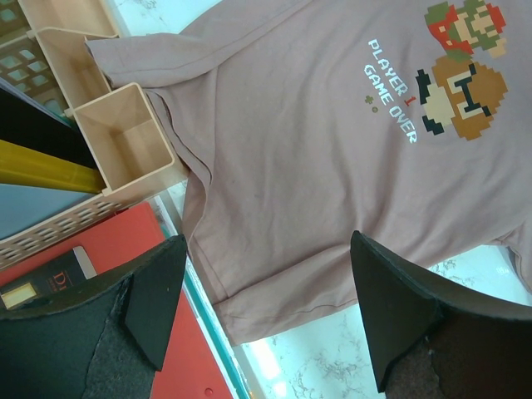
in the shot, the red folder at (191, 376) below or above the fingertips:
below
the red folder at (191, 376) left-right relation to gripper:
left
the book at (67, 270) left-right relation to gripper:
left
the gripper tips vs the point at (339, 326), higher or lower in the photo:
higher
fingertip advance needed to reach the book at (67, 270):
71 mm
